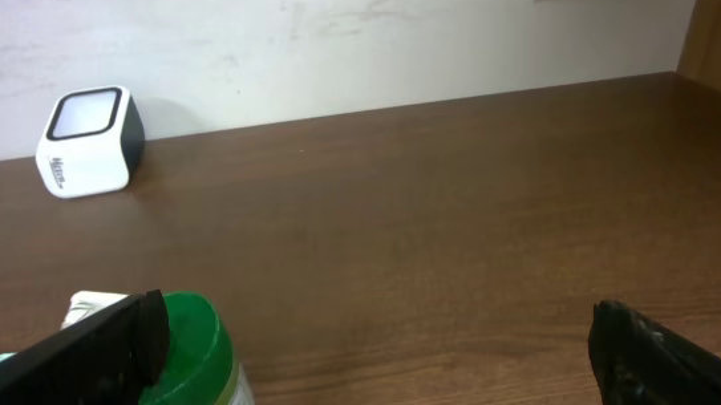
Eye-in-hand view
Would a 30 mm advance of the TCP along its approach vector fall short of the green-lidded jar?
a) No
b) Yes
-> b
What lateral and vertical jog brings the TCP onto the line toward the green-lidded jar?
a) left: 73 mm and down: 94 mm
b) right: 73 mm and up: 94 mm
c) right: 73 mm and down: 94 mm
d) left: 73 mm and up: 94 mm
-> a
